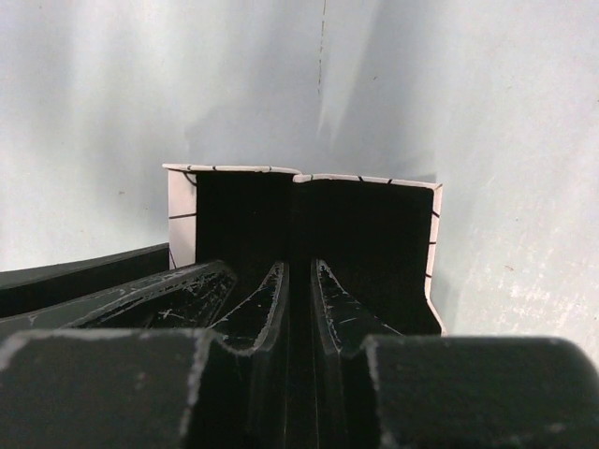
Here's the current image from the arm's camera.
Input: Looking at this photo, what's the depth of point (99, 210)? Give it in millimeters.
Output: around 190 millimeters
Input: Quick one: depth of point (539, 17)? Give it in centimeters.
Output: around 11.5 centimeters
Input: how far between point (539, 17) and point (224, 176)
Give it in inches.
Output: around 4.7 inches
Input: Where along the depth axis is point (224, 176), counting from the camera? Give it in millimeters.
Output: around 142 millimeters
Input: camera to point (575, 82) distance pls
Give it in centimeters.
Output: around 11.5 centimeters
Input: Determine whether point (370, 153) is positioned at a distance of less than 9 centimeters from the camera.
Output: no
